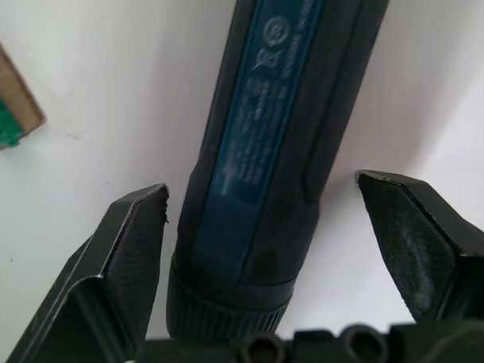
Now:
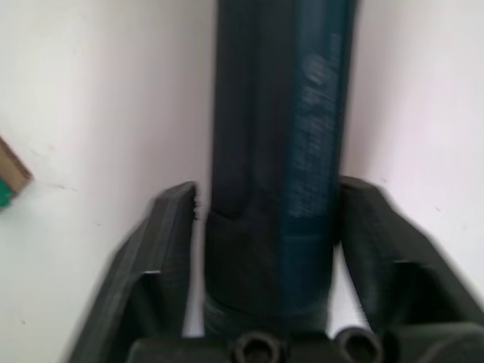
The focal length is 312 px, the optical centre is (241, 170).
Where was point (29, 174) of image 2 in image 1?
[43, 117]
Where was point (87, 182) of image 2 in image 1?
[103, 138]
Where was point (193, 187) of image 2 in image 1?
on the gripper
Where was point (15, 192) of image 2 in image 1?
[25, 133]
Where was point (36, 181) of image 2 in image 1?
[49, 125]
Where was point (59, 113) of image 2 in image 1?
[85, 58]
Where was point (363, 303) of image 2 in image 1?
on the gripper
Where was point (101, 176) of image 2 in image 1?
[119, 135]
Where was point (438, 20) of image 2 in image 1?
out of view
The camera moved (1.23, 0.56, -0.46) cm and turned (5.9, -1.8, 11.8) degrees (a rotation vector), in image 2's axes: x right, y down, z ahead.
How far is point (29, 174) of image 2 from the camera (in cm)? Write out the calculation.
In image 1: (43, 117)
Lens distortion: small
Without the rotation = (43, 117) rotated by (-5.9, 1.8, -11.8) degrees = (54, 189)
Shift in x = 54 − 29 = 25 px
Pixels from centre = 54 − 241 = -187 px
Depth = (focal length × move right − pixels from centre × move ahead) / shift = (312 × 1.23 − (-187) × (-0.46)) / 25 = (383.76 − 86.02) / 25 = 297.74 / 25 = 11.9 cm
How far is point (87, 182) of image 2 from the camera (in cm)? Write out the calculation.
In image 1: (103, 138)
Lens distortion: small
Without the rotation = (103, 138) rotated by (-5.9, 1.8, -11.8) degrees = (114, 198)
Shift in x = 114 − 87 = 27 px
Pixels from centre = 114 − 241 = -127 px
Depth = (focal length × move right − pixels from centre × move ahead) / shift = (312 × 1.23 − (-127) × (-0.46)) / 27 = (383.76 − 58.42) / 27 = 325.34 / 27 = 12.0 cm
